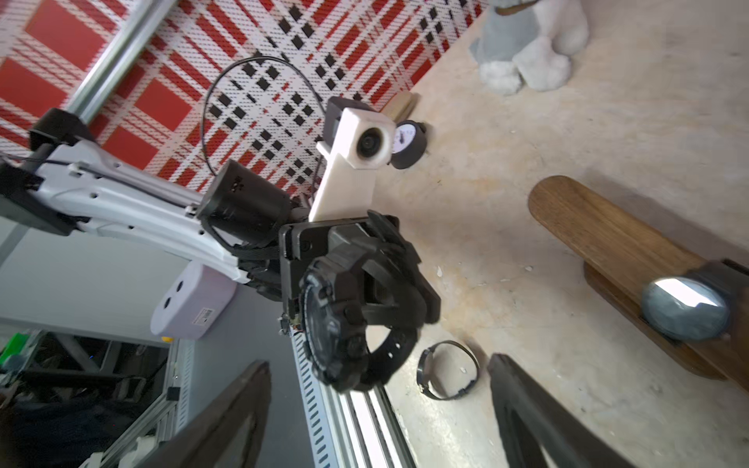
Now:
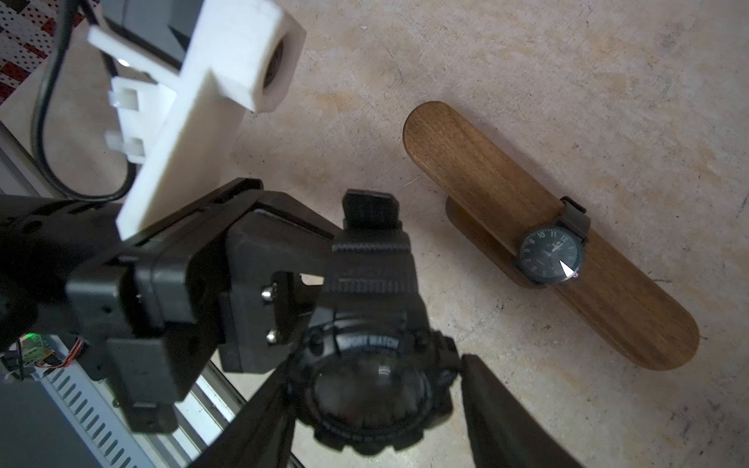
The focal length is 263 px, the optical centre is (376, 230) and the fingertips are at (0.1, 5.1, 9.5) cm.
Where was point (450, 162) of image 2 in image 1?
[568, 220]
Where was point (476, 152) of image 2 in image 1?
[596, 212]
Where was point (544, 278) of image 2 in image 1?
[680, 335]
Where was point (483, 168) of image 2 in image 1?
[602, 225]
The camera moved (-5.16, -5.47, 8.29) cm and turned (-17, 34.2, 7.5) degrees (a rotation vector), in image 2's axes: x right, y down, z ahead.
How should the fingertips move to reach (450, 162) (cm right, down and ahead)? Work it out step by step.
Same point in image 1: (568, 220)
Lens distortion: small
With the camera's turn undone = (568, 220) rotated by (17, -34.2, -7.5) degrees = (382, 134)
Shift in x = 382 - 450 = -68 px
Pixels from centre = 382 - 376 = 6 px
Depth = (focal length * move right - pixels from centre * move ahead) / shift = (263 * (-5.16) - 6 * 8.29) / (-68) = (-1357.08 - 49.74) / (-68) = -1406.82 / (-68) = 20.7 cm
Right of the camera ≈ 5.8 cm
Down from the camera ≈ -5.0 cm
Offset = (right, down, depth) - fingertips = (5.8, -5.0, 20.7) - (0.1, 5.1, 9.5) = (5.7, -10.1, 11.2) cm
Is that point where the fingertips would close? no
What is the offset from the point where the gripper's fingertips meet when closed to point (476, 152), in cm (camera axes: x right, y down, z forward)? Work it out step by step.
Same point in image 1: (596, 212)
Lens distortion: small
With the camera's turn undone = (596, 212) rotated by (17, -34.2, -7.5) degrees = (401, 127)
Shift in x = 401 - 476 = -75 px
Pixels from centre = 401 - 376 = 25 px
Depth = (focal length * move right - pixels from centre * move ahead) / shift = (263 * (-5.16) - 25 * 8.29) / (-75) = (-1357.08 - 207.25) / (-75) = -1564.33 / (-75) = 20.9 cm
Right of the camera ≈ 8.0 cm
Down from the camera ≈ -5.8 cm
Offset = (right, down, depth) - fingertips = (8.0, -5.8, 20.9) - (0.1, 5.1, 9.5) = (7.9, -10.9, 11.4) cm
Is that point where the fingertips would close? no
